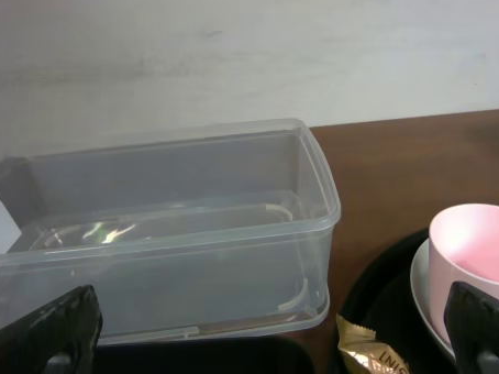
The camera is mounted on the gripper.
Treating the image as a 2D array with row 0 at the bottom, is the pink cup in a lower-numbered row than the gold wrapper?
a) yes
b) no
b
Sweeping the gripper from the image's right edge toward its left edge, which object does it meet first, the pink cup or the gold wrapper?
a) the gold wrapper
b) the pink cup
b
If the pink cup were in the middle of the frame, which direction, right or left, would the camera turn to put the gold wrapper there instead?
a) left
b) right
a
